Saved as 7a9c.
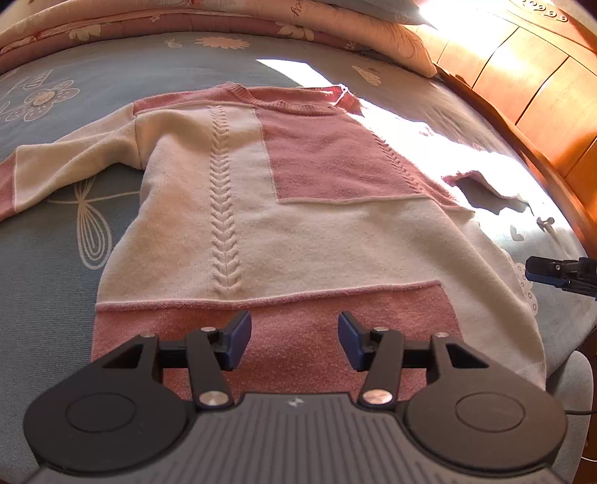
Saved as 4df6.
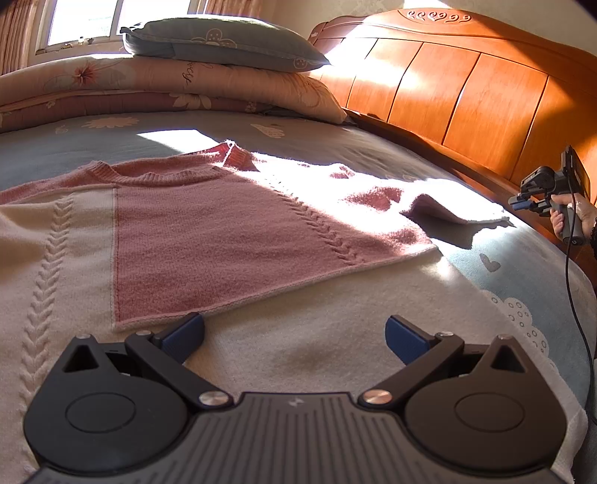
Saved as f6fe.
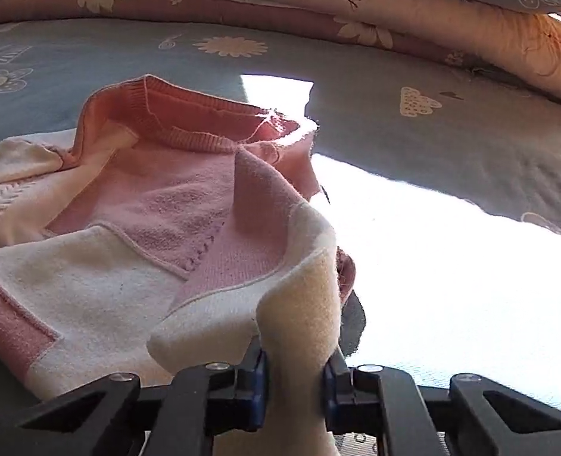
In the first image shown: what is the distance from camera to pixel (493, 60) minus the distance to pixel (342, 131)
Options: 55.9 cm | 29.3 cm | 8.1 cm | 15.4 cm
29.3 cm

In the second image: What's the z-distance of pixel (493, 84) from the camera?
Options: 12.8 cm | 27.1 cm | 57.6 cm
57.6 cm

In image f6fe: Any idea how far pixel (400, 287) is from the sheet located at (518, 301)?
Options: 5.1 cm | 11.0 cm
11.0 cm

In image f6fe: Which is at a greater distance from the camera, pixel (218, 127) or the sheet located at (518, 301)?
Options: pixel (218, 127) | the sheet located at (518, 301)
pixel (218, 127)

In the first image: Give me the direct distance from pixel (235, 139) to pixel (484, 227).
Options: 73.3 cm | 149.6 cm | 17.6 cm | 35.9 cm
35.9 cm

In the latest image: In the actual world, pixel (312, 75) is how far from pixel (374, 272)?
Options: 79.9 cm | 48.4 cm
48.4 cm

